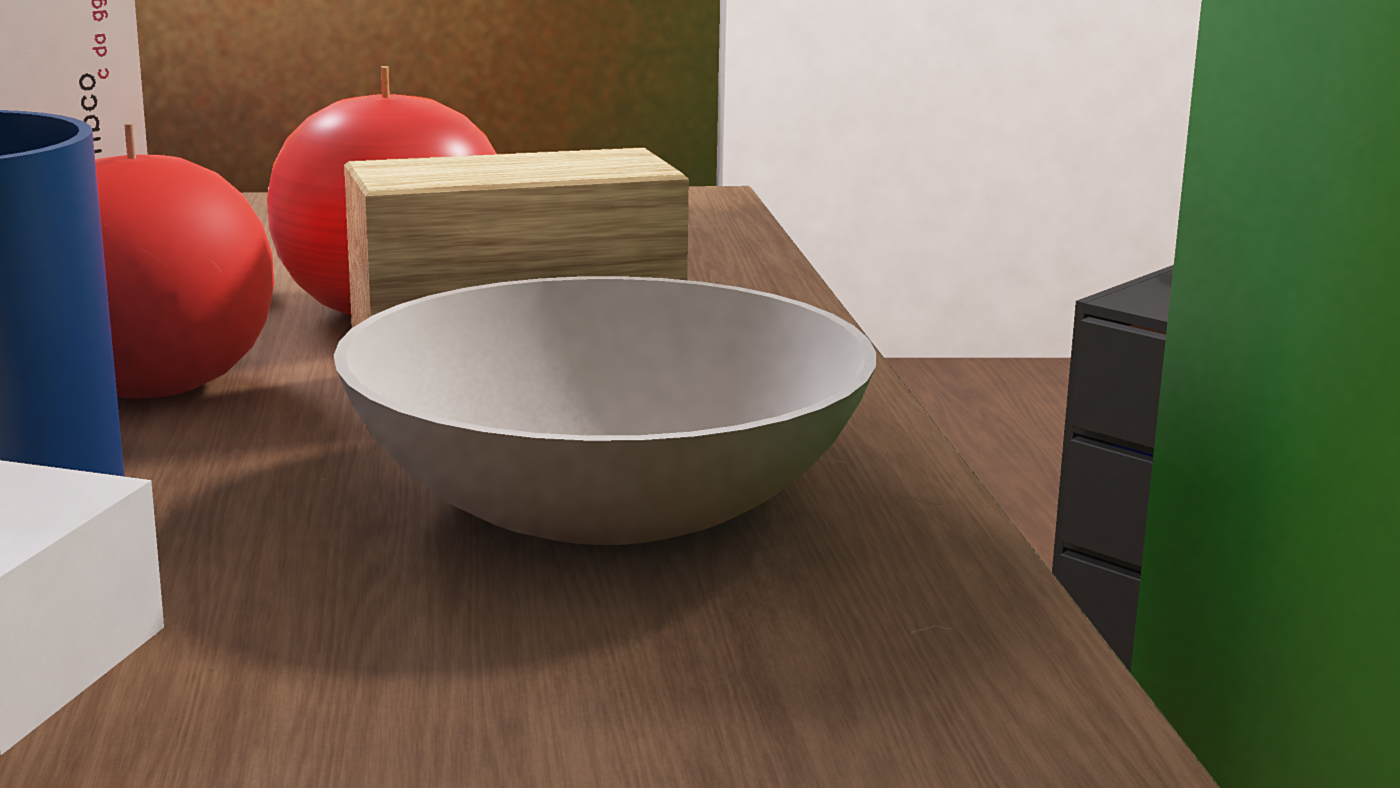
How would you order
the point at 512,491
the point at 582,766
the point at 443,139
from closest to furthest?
the point at 582,766
the point at 512,491
the point at 443,139

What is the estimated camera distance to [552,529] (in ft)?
1.401

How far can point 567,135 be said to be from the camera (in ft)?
3.276

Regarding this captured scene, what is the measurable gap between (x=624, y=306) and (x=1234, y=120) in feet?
1.357

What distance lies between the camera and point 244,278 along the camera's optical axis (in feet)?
1.726

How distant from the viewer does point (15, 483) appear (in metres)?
0.386

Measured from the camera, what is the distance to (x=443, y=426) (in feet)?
1.334

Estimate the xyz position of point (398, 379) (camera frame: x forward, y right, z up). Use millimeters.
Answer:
(483, -81, 4)

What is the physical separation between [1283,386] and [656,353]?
0.375m

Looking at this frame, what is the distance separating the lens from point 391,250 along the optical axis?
0.517 m

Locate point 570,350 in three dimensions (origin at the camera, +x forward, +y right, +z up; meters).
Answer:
(0.521, -0.037, 0.013)

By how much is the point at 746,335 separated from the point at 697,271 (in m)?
0.186

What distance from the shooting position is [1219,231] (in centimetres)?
84.5

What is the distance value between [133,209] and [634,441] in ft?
0.632

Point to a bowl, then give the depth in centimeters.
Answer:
(605, 386), 51.8 centimeters

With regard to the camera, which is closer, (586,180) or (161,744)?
(161,744)

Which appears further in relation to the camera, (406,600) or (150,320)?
(150,320)

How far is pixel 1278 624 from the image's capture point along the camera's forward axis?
797mm
